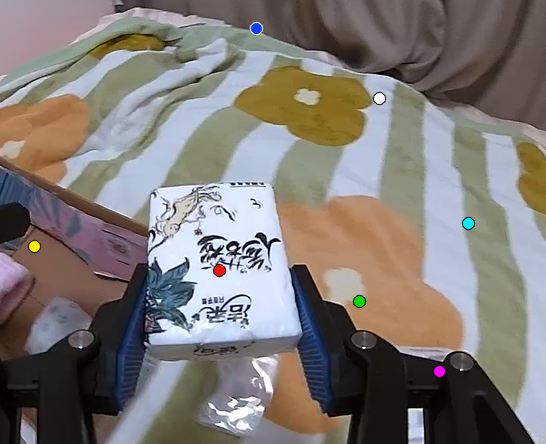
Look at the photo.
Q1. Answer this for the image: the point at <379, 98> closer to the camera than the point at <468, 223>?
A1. No.

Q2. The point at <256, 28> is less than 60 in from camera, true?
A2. Yes.

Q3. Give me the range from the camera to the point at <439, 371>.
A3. 3 in.

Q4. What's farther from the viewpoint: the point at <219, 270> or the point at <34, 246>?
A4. The point at <34, 246>.

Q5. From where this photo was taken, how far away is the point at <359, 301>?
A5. 13 in.

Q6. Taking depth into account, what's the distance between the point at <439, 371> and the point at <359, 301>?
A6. 10 in.

